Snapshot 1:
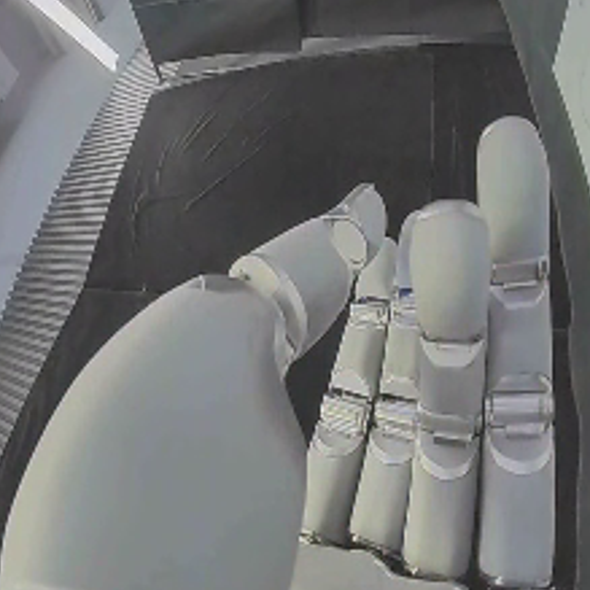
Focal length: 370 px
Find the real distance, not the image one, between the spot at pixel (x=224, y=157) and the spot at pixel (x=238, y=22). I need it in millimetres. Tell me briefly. It's about 418mm.
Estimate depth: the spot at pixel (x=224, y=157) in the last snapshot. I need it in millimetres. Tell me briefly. About 1207mm from the camera.
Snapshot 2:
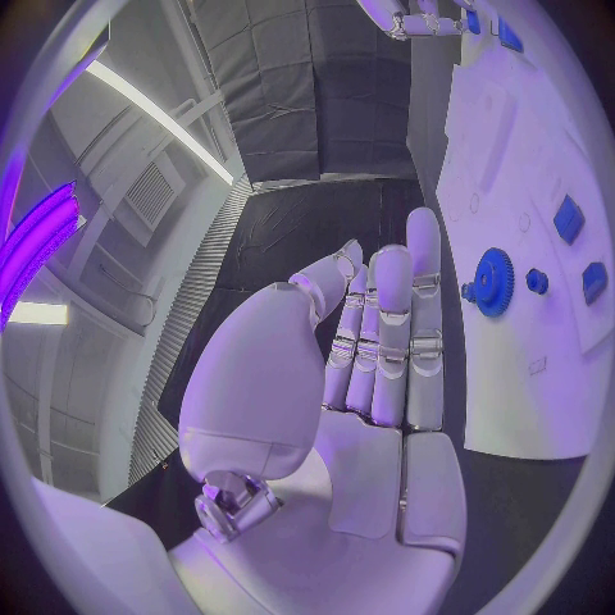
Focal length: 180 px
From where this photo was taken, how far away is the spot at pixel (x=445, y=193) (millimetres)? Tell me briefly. It's 238mm away.
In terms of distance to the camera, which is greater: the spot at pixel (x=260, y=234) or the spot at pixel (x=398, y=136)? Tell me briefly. Probably the spot at pixel (x=260, y=234).
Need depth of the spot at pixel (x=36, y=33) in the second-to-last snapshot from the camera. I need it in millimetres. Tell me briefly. Roughly 2069mm.
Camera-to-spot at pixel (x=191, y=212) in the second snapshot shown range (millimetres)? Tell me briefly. That's 1884mm.
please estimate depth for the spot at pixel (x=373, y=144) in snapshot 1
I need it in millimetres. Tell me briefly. The spot at pixel (x=373, y=144) in snapshot 1 sits about 994mm away.
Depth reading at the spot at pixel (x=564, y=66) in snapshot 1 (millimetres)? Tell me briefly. Close to 263mm.
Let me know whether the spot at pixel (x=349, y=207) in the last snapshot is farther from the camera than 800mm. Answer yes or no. yes
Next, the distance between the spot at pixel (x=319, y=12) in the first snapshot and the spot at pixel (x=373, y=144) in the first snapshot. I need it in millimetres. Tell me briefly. About 482mm apart.
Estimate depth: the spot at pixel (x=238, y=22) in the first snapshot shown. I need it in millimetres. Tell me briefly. 1196mm from the camera.
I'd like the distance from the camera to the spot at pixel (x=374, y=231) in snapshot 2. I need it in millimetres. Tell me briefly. Roughly 903mm from the viewpoint.
